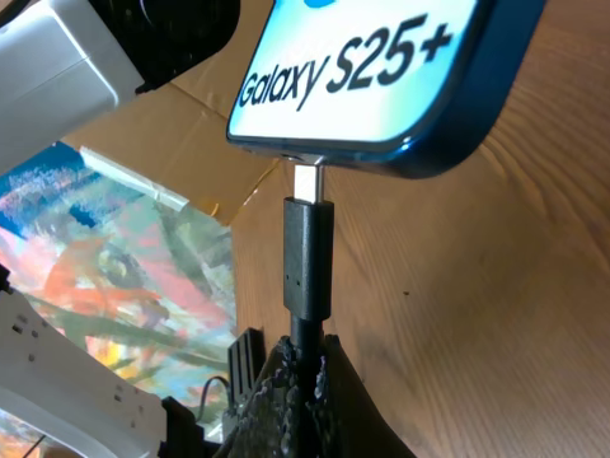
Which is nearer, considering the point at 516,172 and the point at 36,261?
the point at 516,172

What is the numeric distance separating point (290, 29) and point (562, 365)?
30.4 cm

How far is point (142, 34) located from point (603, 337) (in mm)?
333

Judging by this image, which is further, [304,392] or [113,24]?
[113,24]

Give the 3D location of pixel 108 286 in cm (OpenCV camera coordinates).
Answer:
(-48.6, 14.3, 100.6)

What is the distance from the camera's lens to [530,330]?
0.319 meters

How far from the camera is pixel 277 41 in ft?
0.331

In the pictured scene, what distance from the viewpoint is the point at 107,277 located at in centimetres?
98.8

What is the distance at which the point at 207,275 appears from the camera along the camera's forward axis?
103.8cm

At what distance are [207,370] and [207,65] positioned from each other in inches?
36.04

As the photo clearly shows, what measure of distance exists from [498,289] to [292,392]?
32.7cm

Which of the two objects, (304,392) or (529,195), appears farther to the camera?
(529,195)

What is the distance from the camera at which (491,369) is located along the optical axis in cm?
32.9

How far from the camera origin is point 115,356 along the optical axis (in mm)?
1165

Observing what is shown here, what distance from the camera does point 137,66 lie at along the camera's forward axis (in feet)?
0.633

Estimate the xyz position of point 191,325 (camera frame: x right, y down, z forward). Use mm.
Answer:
(-316, 266, 1136)

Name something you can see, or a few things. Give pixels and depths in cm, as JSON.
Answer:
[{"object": "black charger connector", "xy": [308, 266], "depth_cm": 8.8}]

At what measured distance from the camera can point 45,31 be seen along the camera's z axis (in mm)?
175
